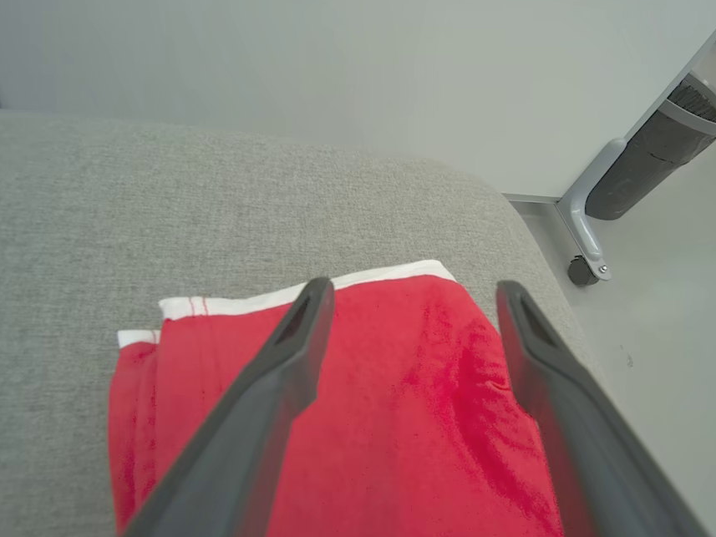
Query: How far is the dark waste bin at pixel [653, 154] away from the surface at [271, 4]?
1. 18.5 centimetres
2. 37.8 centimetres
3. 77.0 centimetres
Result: 3.
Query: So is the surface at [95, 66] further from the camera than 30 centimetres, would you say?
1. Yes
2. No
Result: 1.
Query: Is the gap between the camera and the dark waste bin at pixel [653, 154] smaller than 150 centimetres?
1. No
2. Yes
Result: 2.
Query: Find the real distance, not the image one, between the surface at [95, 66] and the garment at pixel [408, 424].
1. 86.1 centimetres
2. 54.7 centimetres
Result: 2.
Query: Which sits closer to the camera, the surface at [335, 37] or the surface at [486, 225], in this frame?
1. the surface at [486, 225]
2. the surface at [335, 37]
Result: 1.
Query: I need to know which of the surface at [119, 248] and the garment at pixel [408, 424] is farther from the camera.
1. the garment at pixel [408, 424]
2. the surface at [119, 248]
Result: 2.
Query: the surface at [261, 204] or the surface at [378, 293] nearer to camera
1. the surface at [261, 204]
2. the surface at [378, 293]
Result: 2.
